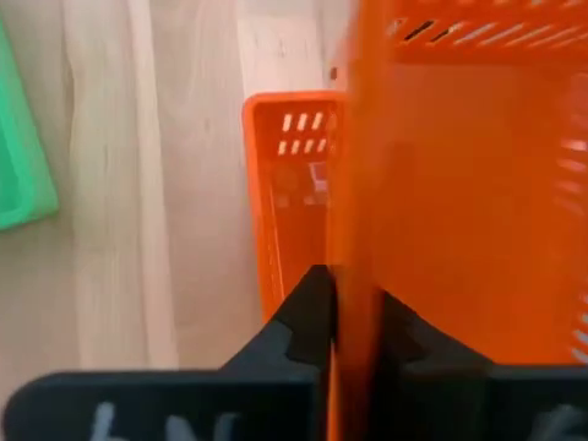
<question>Find the depth of the point at (x=452, y=234). Roughly is fine.</question>
<answer>17cm from the camera.</answer>
<question>Depth of the point at (x=5, y=195) from the viewer? Roughly is fine.</question>
<answer>Around 20cm.</answer>
<question>Along the viewing direction, how far away is the point at (x=531, y=169)? Roughly is fine.</question>
<answer>Maybe 17cm.</answer>
<question>In the actual world, the point at (x=531, y=169) is how far from the point at (x=5, y=195)? Roughly is fine.</question>
<answer>Close to 25cm.</answer>
<question>Which lies at the greater depth: the point at (x=161, y=188) or the point at (x=543, y=52)?</question>
<answer>That would be the point at (x=161, y=188).</answer>
<question>What depth does the camera see the point at (x=511, y=203) at? Roughly is fine.</question>
<answer>I'd estimate 17cm.</answer>
<question>Tell me how far into the scene the point at (x=279, y=36) sits, measured from the camera. Roughly is fine.</question>
<answer>It's about 24cm away.</answer>
<question>Judging from the image, how far is the point at (x=279, y=36) from the point at (x=543, y=52)? Roughly is fine.</question>
<answer>Looks like 15cm.</answer>
